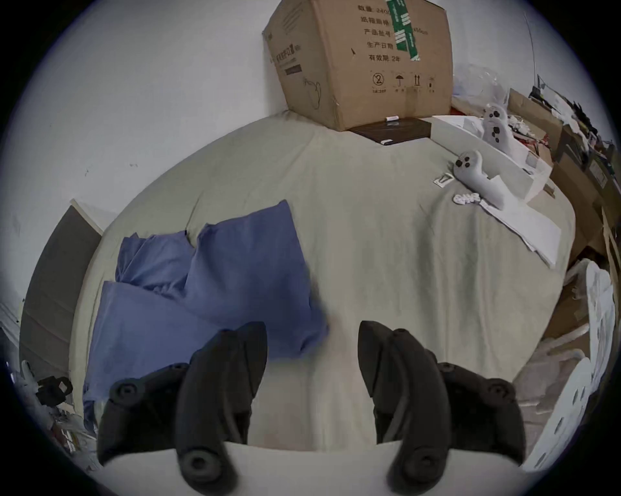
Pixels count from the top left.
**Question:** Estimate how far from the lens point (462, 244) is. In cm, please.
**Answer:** 17.1 cm, roughly.

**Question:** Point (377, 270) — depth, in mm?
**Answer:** The camera is 183 mm from point (377, 270).

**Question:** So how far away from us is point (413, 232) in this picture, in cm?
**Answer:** 19.9 cm.

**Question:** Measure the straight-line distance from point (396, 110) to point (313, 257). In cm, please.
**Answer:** About 55.4 cm.

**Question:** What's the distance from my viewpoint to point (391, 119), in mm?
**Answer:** Close to 439 mm.

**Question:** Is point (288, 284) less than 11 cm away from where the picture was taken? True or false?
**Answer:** False

